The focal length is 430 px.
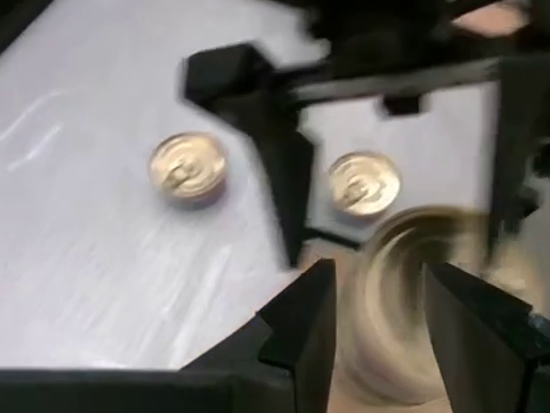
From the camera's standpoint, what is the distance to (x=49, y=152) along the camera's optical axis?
0.573m

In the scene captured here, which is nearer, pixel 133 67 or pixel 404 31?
pixel 404 31

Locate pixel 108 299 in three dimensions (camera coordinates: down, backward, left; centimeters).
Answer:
(10.0, -49.2, 17.6)

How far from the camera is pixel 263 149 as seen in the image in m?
0.188

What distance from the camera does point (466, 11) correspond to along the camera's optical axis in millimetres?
581

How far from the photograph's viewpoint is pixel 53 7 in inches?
26.78

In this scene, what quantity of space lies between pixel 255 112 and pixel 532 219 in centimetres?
155.1

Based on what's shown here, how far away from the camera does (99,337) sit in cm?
47.4

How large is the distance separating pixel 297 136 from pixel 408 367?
0.112 m

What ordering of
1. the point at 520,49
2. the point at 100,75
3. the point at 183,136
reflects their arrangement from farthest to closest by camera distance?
the point at 100,75
the point at 183,136
the point at 520,49

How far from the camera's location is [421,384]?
16.2 centimetres

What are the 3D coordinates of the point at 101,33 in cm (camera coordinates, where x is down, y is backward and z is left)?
(-24.9, -66.1, 24.6)

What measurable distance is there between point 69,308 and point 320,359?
1.540 feet

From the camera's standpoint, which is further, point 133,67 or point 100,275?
point 133,67

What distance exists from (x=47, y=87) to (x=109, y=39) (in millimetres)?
112

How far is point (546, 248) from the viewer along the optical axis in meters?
1.380

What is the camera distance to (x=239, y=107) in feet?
0.616

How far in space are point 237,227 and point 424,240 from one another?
364mm

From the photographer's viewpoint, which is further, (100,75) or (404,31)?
(100,75)

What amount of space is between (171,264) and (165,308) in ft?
0.164

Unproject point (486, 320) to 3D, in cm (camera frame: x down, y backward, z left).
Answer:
(1.9, -6.7, -3.5)

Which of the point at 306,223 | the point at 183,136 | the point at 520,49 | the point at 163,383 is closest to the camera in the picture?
the point at 163,383

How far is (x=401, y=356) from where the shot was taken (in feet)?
0.539
